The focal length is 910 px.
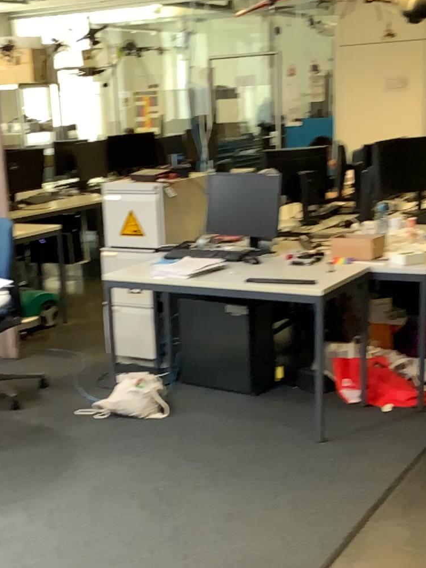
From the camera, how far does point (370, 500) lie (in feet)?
11.7

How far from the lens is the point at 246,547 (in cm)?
323

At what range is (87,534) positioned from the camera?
3.37 m

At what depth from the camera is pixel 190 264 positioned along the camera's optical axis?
186 inches

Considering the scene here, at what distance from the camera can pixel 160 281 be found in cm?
448

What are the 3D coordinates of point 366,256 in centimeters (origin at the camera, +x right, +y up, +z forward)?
(79, 14, 477)

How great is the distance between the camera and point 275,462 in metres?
4.00

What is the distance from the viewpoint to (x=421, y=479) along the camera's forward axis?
3.76 meters

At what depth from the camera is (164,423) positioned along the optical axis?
4511mm

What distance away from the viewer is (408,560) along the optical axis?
309 cm
